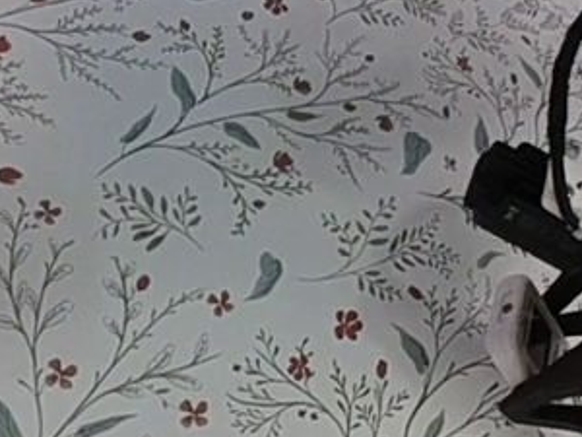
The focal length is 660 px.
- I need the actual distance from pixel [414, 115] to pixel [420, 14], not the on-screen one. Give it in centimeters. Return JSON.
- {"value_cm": 8.9}
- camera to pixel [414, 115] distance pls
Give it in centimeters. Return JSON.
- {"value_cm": 40.9}
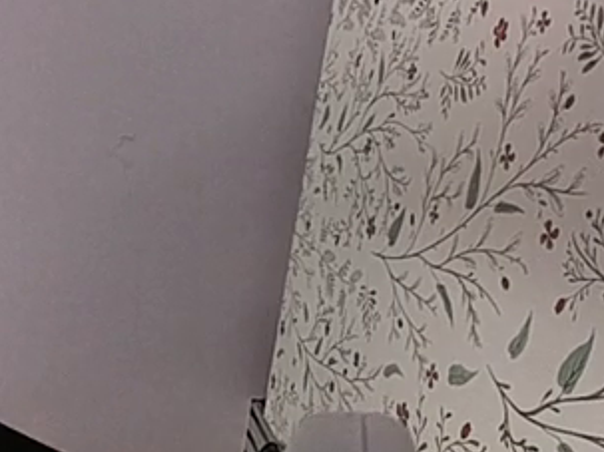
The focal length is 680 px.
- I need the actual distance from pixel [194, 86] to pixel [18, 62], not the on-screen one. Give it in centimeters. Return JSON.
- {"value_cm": 20.9}
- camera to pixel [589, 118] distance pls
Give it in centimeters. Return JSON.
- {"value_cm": 29.1}
